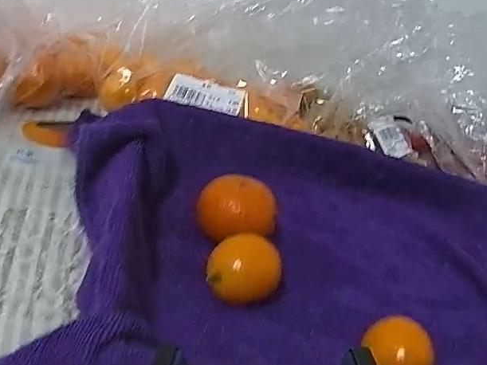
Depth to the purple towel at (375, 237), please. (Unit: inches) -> 12.3
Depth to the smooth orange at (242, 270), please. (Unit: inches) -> 8.2
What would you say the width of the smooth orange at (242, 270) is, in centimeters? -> 3.3
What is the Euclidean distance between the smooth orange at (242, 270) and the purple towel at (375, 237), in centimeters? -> 13.3
